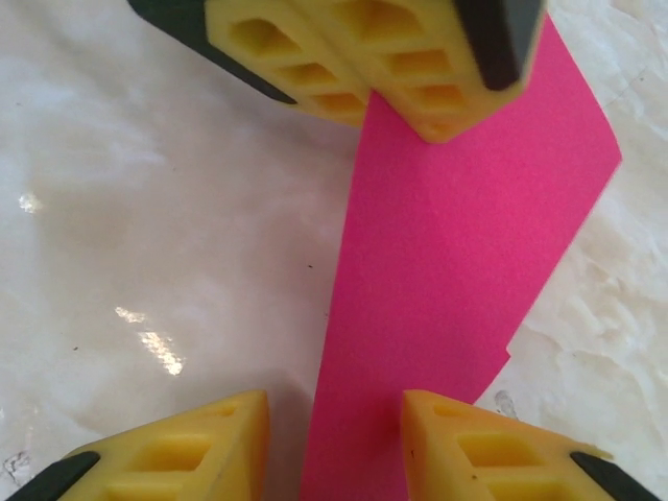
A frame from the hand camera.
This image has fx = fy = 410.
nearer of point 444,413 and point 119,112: point 444,413
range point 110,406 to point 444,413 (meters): 0.07
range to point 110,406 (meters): 0.09
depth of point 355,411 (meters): 0.10
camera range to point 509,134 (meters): 0.12
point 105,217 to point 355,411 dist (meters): 0.08
